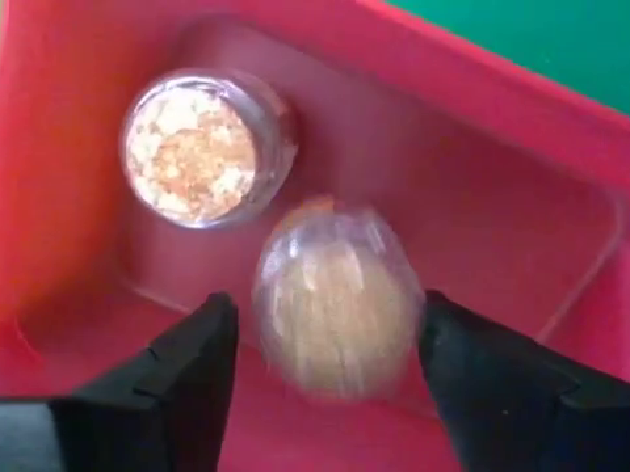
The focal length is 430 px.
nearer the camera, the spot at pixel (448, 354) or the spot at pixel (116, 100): The spot at pixel (448, 354)
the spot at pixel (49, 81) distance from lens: 9.6cm
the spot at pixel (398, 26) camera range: 8.0cm
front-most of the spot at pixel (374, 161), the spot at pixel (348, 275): The spot at pixel (348, 275)
